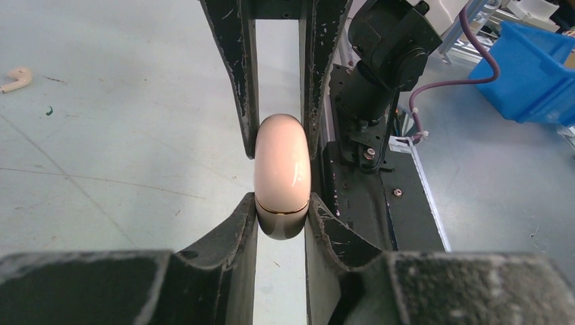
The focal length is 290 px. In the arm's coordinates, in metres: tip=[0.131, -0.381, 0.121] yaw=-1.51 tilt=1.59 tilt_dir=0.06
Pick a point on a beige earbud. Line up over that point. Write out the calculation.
Beige earbud: at (20, 74)
Where the gripper would land: (284, 197)
Gap right in the picture ≈ -0.243 m
Gap up in the picture ≈ 0.171 m
Picture right, in the arm's axes = (cos(yaw), sin(yaw)) = (cos(-1.51), sin(-1.51)) = (0.061, -0.998)
Picture up, in the arm's axes = (-sin(yaw), cos(yaw)) = (0.998, 0.061)
Move = gap right × picture right + gap up × picture up = -0.243 × (0.061, -0.998) + 0.171 × (0.998, 0.061) = (0.156, 0.253) m
Target = tip + move = (0.131, -0.381) + (0.156, 0.253) = (0.287, -0.128) m
Distance to move = √(0.156² + 0.253²) = 0.297 m
Lined up to begin with (within 0.02 m)? 0.297 ≥ 0.02, so no
